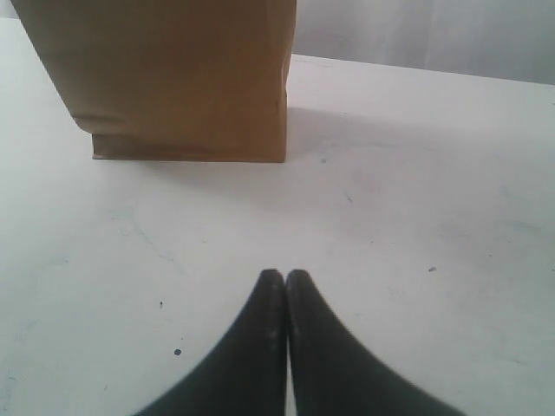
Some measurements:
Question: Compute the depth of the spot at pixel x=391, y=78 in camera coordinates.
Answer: 65.6 centimeters.

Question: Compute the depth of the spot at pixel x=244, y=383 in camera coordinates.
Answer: 6.7 centimeters.

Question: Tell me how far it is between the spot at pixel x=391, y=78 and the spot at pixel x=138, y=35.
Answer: 41.0 centimeters.

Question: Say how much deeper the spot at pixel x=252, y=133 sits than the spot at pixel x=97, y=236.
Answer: 6.7 centimeters.

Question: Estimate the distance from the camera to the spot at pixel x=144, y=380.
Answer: 26.8 centimeters.

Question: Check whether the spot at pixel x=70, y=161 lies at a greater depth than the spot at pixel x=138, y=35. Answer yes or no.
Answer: Yes.

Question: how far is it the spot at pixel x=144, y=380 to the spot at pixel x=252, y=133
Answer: 25.6 centimeters.

